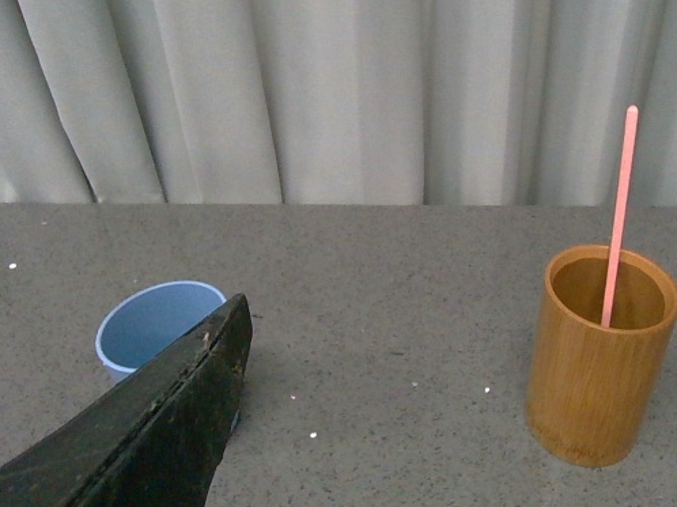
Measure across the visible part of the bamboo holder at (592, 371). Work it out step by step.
Actual size ~ 7.4 cm
Opposite edges: (537, 336), (656, 375)
Size in the image = sqrt((656 - 537)**2 + (375 - 336)**2) = 125 px
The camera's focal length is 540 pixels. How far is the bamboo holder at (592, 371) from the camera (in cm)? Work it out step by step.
Depth = focal length * actual size / size in the image = 540 * 7.4 / 125 = 32.0 cm
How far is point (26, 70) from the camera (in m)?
0.565
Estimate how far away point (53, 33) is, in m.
0.525
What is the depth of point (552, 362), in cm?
34.2
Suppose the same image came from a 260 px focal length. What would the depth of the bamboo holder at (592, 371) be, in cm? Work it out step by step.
Depth = focal length * actual size / size in the image = 260 * 7.4 / 125 = 15.4 cm
